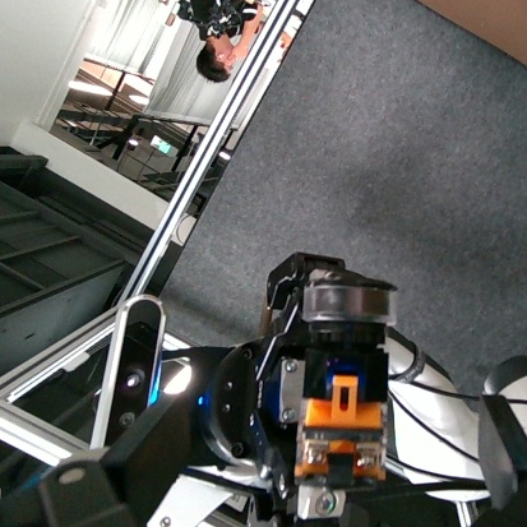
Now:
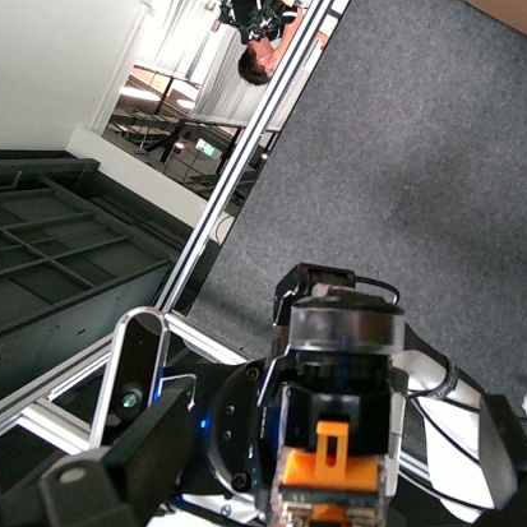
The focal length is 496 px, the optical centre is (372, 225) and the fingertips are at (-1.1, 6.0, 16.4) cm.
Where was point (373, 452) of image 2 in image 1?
[377, 399]
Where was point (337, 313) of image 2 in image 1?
[344, 289]
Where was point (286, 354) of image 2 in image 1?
[286, 331]
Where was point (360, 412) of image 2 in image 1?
[366, 368]
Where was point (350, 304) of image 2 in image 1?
[353, 282]
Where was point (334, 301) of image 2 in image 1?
[340, 280]
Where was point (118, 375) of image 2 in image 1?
[122, 359]
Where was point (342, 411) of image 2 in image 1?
[351, 368]
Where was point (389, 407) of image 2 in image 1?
[387, 365]
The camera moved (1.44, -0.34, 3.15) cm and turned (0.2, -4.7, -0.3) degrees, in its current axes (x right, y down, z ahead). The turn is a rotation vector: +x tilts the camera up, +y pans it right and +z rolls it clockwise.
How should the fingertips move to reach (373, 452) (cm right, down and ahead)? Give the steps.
Match in image 1: (377, 399)
Lens distortion: small
Corrected for the turn = (377, 399) rotated by (-0.2, 4.7, 0.3) degrees = (417, 402)
Disparity in y = 402 - 452 = -50 px
Pixels from centre = 402 - 225 = 177 px
Depth = (focal length * move down - pixels from centre * move ahead) / disparity = (496 * (-0.34) - 177 * 3.15) / (-50) = (-168.64 - 557.55) / (-50) = -726.19 / (-50) = 14.5 cm
Right of the camera = (x - centre x) * depth / focal length = (373 - 372) * 14.5 / 496 = 0.0 cm
Down from the camera = (y - centre y) * depth / focal length = (452 - 225) * 14.5 / 496 = 6.6 cm
Offset = (right, down, depth) - fingertips = (0.0, 6.6, 14.5) - (-1.1, 6.0, 16.4) = (1.1, 0.6, -1.9) cm
Between the fingers? yes
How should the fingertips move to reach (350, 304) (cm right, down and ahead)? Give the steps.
Match in image 1: (353, 282)
Lens distortion: small
Corrected for the turn = (353, 282) rotated by (-0.2, 4.7, 0.3) degrees = (393, 284)
Disparity in x = 393 - 350 = 43 px
Pixels from centre = 393 - 372 = 21 px
Depth = (focal length * move right - pixels from centre * move ahead) / disparity = (496 * 1.44 - 21 * 3.15) / 43 = (714.24 - 66.15) / 43 = 648.09 / 43 = 15.1 cm
Right of the camera = (x - centre x) * depth / focal length = (350 - 372) * 15.1 / 496 = -0.7 cm
Down from the camera = (y - centre y) * depth / focal length = (304 - 225) * 15.1 / 496 = 2.4 cm
Offset = (right, down, depth) - fingertips = (-0.7, 2.4, 15.1) - (-1.1, 6.0, 16.4) = (0.4, -3.6, -1.3) cm
Between the fingers? no
